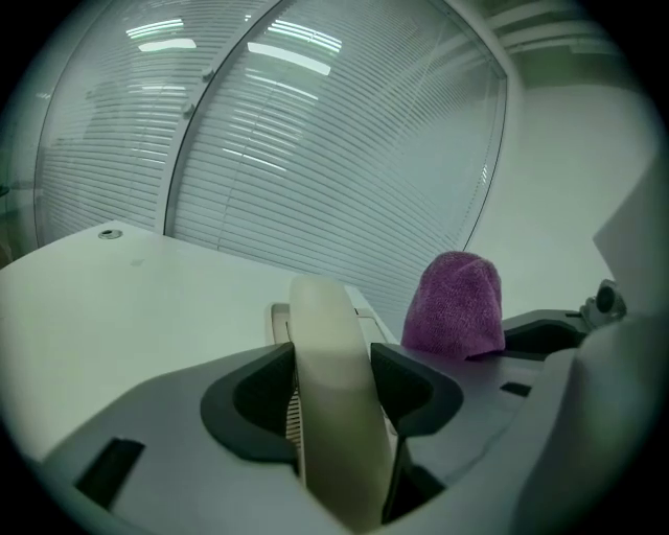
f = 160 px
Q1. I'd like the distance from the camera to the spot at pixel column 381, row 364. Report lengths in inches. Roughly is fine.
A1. 3 in

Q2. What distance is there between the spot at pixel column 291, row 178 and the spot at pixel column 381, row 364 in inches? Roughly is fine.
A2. 17 in

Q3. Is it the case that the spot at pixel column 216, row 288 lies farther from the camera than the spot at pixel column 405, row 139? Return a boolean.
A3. false

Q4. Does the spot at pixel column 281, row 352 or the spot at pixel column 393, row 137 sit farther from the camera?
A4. the spot at pixel column 393, row 137

